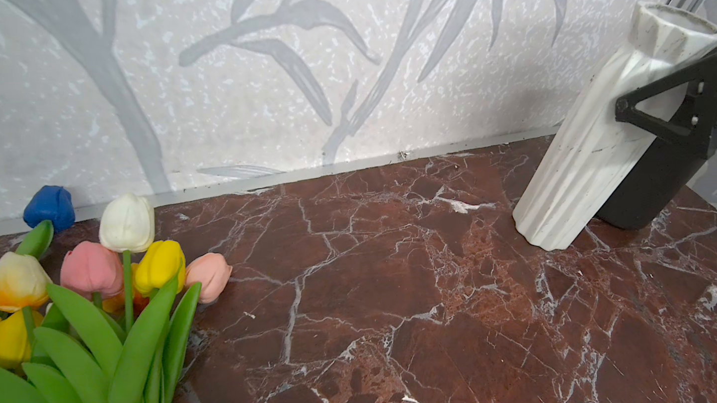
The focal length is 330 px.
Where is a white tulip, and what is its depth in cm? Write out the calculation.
Position in the image: (128, 214)
Opposite edges: (126, 194), (126, 250)
Span in the image = 250 - 194 = 56 px
Real span ~ 4.2 cm
Depth = focal length * real span / span in the image = 330 * 4.2 / 56 = 24.8 cm
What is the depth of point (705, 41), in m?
0.257
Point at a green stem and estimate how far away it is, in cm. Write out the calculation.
Position in the image: (128, 272)
Opposite edges: (127, 250), (129, 332)
Span in the image = sqrt((129 - 127)**2 + (332 - 250)**2) = 82 px
Real span ~ 6.2 cm
Depth = focal length * real span / span in the image = 330 * 6.2 / 82 = 25.0 cm
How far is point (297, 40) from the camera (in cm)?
36.1
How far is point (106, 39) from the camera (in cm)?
29.2
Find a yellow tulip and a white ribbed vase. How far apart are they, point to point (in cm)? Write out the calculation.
Yellow tulip: pixel (165, 262), depth ~ 27.0 cm
White ribbed vase: pixel (598, 145), depth ~ 32.6 cm
Difference in the image plane ~ 39.7 cm
Depth difference = 32.6 - 27.0 = 5.6 cm
Total distance = sqrt(difference in the image plane**2 + depth difference**2) = sqrt(39.7**2 + 5.6**2) = 40.1 cm
